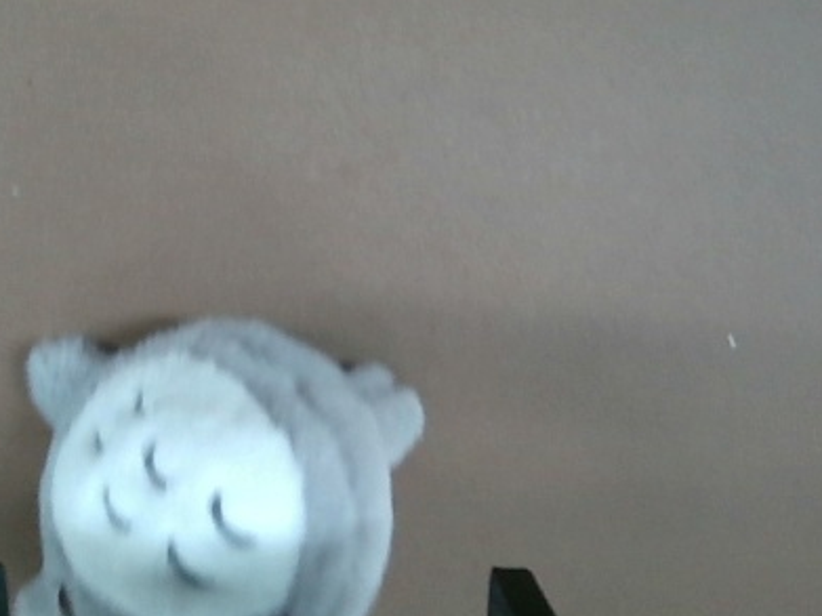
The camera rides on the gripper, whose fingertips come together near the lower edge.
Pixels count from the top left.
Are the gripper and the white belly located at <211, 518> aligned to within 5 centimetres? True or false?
true
